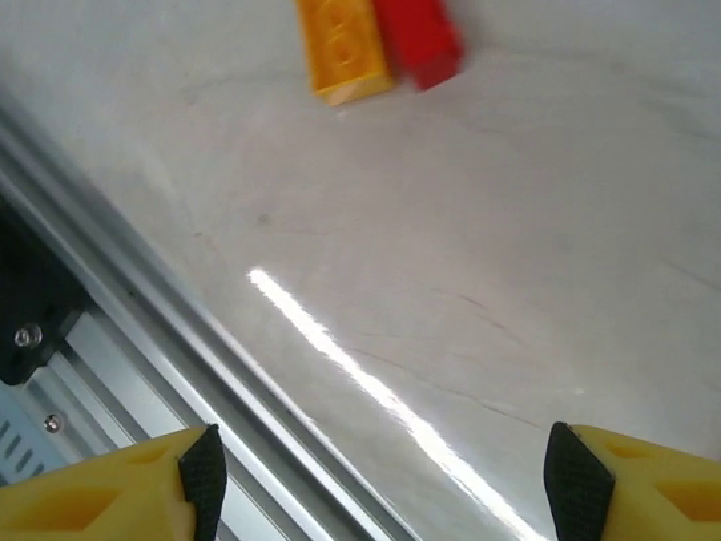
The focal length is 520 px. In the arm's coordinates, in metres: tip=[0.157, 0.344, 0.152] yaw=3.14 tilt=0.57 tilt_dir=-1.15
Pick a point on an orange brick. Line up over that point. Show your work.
Orange brick: at (345, 36)
Going straight down, the gripper lands at: (462, 355)
Error right in the picture ≈ -0.042 m
Error up in the picture ≈ 0.132 m
Picture right, in the arm's axes = (cos(yaw), sin(yaw)) = (cos(3.14), sin(3.14)) = (-1.000, 0.002)
Picture up, in the arm's axes = (-sin(yaw), cos(yaw)) = (-0.002, -1.000)
Move = error right * picture right + error up * picture up = -0.042 * (-1.000, 0.002) + 0.132 * (-0.002, -1.000) = (0.042, -0.132) m
New position = tip + move = (0.157, 0.344) + (0.042, -0.132) = (0.199, 0.212) m
Length of the move = sqrt(0.042^2 + (-0.132)^2) = 0.139 m
Lined up before the move (within 0.02 m)? 0.139 >= 0.02, so no
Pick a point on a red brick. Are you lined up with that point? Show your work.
Red brick: at (409, 4)
Going straight down, the gripper lands at: (462, 355)
Error right in the picture ≈ -0.013 m
Error up in the picture ≈ 0.137 m
Picture right, in the arm's axes = (cos(yaw), sin(yaw)) = (cos(3.14), sin(3.14)) = (-1.000, 0.002)
Picture up, in the arm's axes = (-sin(yaw), cos(yaw)) = (-0.002, -1.000)
Move = error right * picture right + error up * picture up = -0.013 * (-1.000, 0.002) + 0.137 * (-0.002, -1.000) = (0.013, -0.137) m
New position = tip + move = (0.157, 0.344) + (0.013, -0.137) = (0.170, 0.207) m
Length of the move = sqrt(0.013^2 + (-0.137)^2) = 0.138 m
Lined up (within 0.02 m)? 0.138 >= 0.02, so no
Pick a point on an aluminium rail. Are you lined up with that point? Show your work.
Aluminium rail: at (131, 322)
Going straight down, the gripper lands at: (462, 355)
Error right in the picture ≈ -0.172 m
Error up in the picture ≈ 0.013 m
Picture right, in the arm's axes = (cos(yaw), sin(yaw)) = (cos(3.14), sin(3.14)) = (-1.000, 0.002)
Picture up, in the arm's axes = (-sin(yaw), cos(yaw)) = (-0.002, -1.000)
Move = error right * picture right + error up * picture up = -0.172 * (-1.000, 0.002) + 0.013 * (-0.002, -1.000) = (0.172, -0.013) m
New position = tip + move = (0.157, 0.344) + (0.172, -0.013) = (0.329, 0.331) m
Length of the move = sqrt(0.172^2 + (-0.013)^2) = 0.172 m
Lined up (within 0.02 m)? 0.172 >= 0.02, so no
